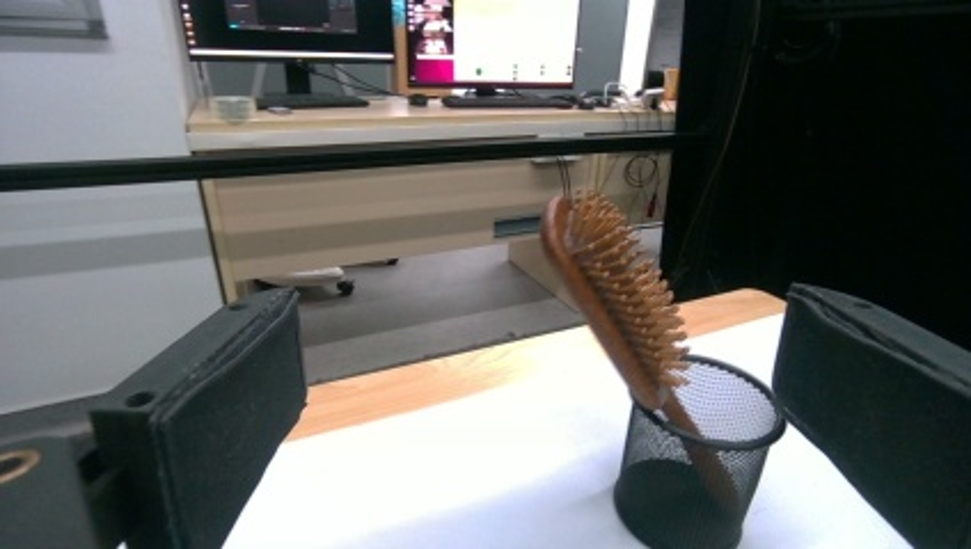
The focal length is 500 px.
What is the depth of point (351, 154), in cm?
102.5
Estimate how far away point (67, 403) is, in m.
1.24
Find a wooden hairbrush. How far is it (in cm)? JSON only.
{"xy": [614, 282], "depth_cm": 25.4}
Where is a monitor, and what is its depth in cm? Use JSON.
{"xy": [486, 46], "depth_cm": 168.5}
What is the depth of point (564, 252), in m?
0.25
